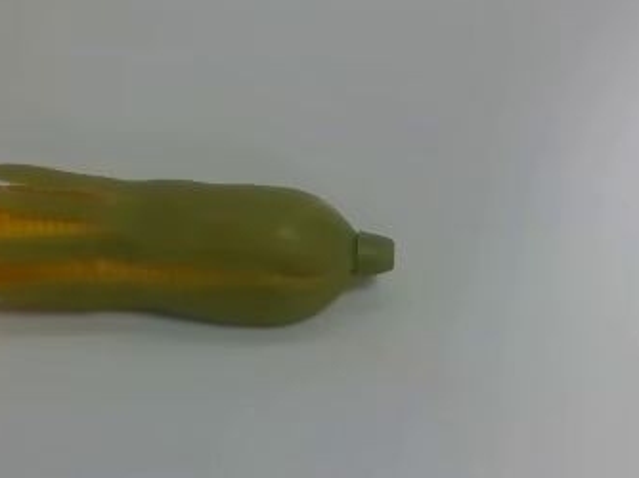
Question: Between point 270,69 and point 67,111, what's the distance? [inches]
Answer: about 3.6 inches

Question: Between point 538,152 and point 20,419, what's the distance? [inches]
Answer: about 9.4 inches

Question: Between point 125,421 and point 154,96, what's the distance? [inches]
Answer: about 6.3 inches

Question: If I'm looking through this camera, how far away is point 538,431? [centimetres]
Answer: about 41.6 centimetres

